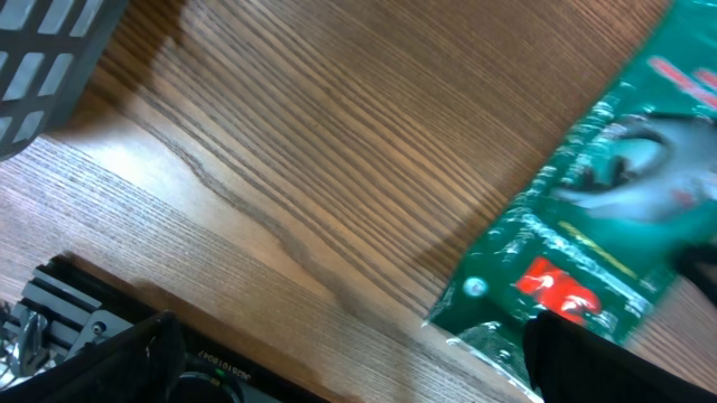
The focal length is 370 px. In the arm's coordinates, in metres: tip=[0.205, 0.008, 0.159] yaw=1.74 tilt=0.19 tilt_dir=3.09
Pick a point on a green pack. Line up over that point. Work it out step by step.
Green pack: pixel (571, 256)
Going straight down, the gripper lands at: (348, 184)
Offset right in the image ≈ 0.167 m
Offset up in the image ≈ -0.053 m
Image right, in the arm's axes = (cos(yaw), sin(yaw)) = (cos(1.74), sin(1.74)) = (-0.168, 0.986)
Image up, in the arm's axes = (-sin(yaw), cos(yaw)) = (-0.986, -0.168)
Move = offset right · image right + offset up · image up = 0.167 · (-0.168, 0.986) + (-0.053) · (-0.986, -0.168) = (0.024, 0.174) m
Goal = tip + move = (0.205, 0.008) + (0.024, 0.174) = (0.229, 0.182) m
Length of the move = √(0.024² + 0.174²) = 0.176 m
Lined up already (within 0.02 m)? 0.176 ≥ 0.02, so no
